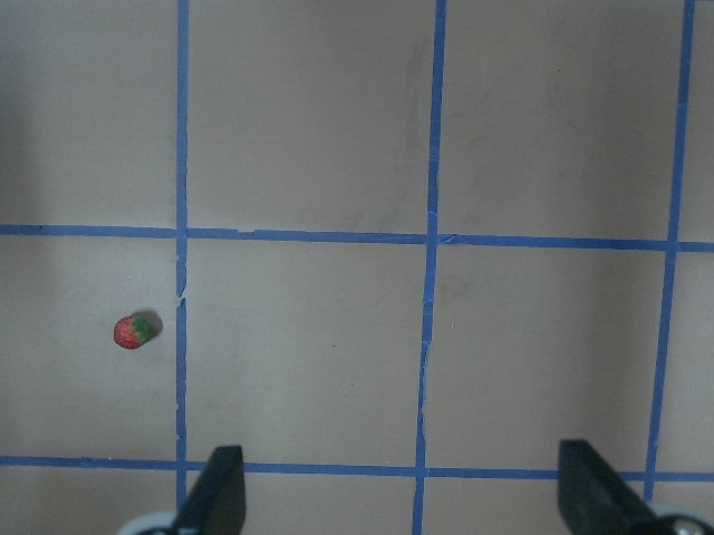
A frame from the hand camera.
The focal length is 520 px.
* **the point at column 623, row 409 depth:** 20.7 inches
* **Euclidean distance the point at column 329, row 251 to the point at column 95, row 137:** 9.7 inches
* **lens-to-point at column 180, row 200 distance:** 19.6 inches
